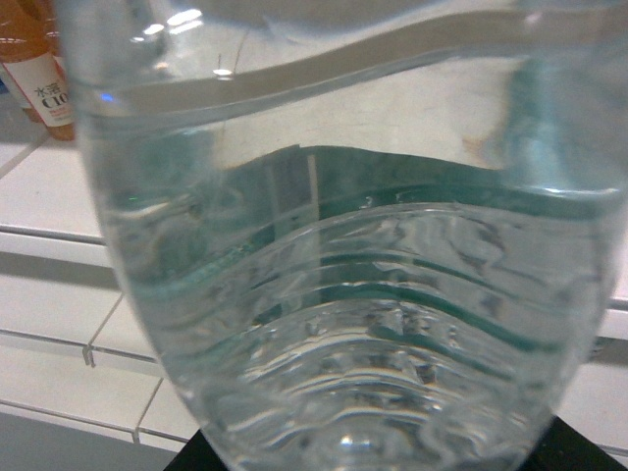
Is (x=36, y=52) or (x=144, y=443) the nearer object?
(x=36, y=52)

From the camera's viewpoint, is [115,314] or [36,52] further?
[115,314]

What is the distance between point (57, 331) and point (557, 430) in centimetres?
79.1

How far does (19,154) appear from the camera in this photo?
20.11 inches

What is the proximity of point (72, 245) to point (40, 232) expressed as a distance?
0.155 ft

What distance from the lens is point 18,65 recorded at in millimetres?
445

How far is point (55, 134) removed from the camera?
50.9 cm

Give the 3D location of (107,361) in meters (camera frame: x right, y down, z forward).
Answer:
(-0.357, 0.189, 0.647)

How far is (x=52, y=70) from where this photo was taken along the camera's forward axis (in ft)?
1.50

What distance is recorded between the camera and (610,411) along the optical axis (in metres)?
0.51

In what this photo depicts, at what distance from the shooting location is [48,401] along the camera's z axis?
2.125ft

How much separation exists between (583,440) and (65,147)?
0.62 meters

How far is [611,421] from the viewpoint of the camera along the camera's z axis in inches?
19.91

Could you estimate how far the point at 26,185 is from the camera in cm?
47.1

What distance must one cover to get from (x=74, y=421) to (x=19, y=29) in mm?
569

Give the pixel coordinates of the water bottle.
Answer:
[343,295]

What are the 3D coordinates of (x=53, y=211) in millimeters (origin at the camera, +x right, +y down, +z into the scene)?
(-300, -40, 432)
